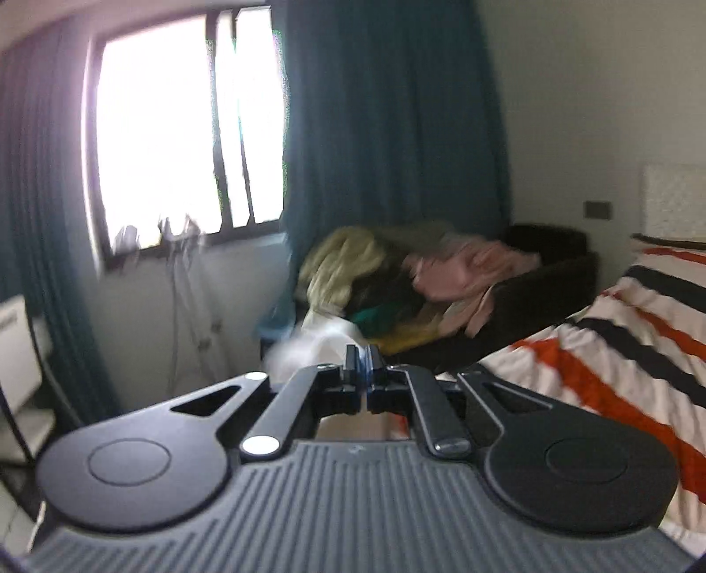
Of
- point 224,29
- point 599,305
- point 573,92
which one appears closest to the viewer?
point 599,305

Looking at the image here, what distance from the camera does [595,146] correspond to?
1.197 metres

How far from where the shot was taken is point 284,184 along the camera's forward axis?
1479mm

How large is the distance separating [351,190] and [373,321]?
2.307 feet

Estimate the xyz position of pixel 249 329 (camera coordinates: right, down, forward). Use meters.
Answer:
(-0.574, 0.273, 1.623)

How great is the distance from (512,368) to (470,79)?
178.0cm

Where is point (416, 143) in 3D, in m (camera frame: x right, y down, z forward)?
(0.300, -0.714, 1.652)

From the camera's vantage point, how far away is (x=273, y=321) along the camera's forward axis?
1447mm

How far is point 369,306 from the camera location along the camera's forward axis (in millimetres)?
1275

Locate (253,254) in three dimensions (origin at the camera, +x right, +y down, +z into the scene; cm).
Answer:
(-53.9, -11.2, 160.5)

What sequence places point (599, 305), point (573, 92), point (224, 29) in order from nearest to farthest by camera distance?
1. point (599, 305)
2. point (573, 92)
3. point (224, 29)

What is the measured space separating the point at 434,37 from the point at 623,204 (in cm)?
140.5

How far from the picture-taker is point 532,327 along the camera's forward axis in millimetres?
1215

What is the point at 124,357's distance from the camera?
1475mm

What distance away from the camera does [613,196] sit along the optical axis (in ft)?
3.862

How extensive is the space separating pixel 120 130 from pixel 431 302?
188.5cm

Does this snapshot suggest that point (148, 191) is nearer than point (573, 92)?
No

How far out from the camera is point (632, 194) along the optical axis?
1055 millimetres

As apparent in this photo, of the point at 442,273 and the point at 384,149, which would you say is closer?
the point at 442,273

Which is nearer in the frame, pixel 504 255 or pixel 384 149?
pixel 504 255

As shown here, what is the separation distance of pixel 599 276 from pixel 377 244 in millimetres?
1155

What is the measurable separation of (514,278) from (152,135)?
193.2cm

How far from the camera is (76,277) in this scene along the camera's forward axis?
1.297 m
